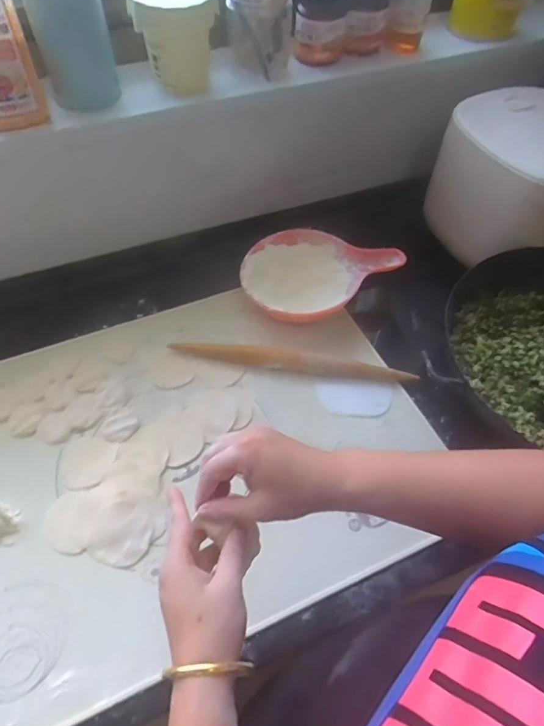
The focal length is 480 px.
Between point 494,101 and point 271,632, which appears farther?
point 494,101

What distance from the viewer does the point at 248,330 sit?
684 millimetres

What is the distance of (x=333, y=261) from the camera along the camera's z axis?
734mm

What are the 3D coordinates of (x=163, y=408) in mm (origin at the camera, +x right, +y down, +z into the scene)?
(-141, 59, 623)

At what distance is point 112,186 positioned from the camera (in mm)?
710

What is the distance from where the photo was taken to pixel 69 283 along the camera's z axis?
32.24 inches

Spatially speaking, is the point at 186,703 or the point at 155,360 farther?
the point at 155,360

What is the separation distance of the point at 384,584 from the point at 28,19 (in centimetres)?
73.8

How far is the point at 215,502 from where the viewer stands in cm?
36.6

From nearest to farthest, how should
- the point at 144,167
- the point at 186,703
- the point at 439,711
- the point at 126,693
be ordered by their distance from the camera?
the point at 439,711, the point at 186,703, the point at 126,693, the point at 144,167

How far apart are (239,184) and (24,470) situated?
0.53 metres

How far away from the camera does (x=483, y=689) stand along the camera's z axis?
0.657ft

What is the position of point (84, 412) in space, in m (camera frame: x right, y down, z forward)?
(-0.241, 0.063, 0.612)

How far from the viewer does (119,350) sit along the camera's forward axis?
67.5 cm

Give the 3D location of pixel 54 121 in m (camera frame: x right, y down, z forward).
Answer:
(-0.275, -0.304, 0.602)

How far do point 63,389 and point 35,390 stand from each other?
0.124ft

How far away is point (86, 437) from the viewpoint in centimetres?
59.3

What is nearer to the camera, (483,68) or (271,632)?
(271,632)

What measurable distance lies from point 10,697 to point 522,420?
60.9cm

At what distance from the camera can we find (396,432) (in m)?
0.61

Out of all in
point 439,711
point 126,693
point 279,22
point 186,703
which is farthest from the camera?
point 279,22

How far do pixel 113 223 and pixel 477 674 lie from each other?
0.74 m

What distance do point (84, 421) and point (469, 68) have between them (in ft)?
2.53
